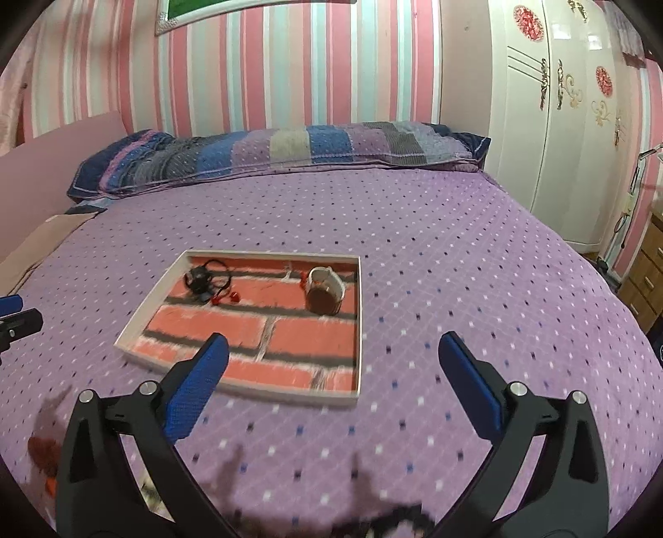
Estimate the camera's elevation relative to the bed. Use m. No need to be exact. roughly 0.27 m
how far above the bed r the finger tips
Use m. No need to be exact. roughly 0.16 m
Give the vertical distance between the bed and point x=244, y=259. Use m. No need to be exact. roughly 0.02 m
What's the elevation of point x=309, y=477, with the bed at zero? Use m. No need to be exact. roughly 0.00 m
